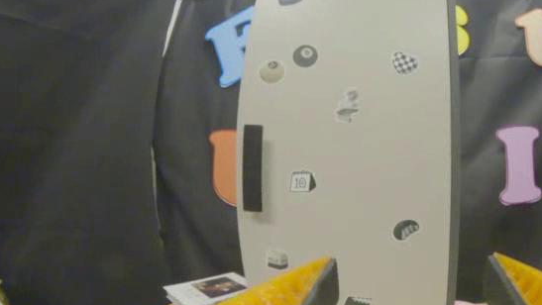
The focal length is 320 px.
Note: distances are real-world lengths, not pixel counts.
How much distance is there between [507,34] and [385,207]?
970 mm

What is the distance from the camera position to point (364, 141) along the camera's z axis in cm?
43.2

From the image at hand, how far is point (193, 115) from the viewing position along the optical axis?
1224mm

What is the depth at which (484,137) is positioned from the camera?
87.8 centimetres

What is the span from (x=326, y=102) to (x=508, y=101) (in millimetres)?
810

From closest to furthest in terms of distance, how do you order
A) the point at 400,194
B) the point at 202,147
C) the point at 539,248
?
the point at 400,194, the point at 539,248, the point at 202,147

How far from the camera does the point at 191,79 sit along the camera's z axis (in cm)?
125.5

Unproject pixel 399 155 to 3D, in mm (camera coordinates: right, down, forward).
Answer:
(177, 6, 425)

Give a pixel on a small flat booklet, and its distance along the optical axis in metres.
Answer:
(207, 290), 0.836 metres

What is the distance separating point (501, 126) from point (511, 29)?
1.427ft

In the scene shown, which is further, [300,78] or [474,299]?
[474,299]

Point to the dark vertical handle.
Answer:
(252, 168)

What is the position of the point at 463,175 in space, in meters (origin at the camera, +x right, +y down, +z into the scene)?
(0.606, 0.092, 0.904)

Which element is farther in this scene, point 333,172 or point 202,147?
point 202,147

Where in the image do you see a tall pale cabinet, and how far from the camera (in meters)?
(346, 161), 0.435 meters

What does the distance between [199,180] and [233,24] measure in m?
0.69

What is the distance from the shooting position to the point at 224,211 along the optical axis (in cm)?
111.9

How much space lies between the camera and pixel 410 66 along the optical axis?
0.42m

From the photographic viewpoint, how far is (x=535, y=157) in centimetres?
78.8

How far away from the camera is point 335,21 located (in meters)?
0.44
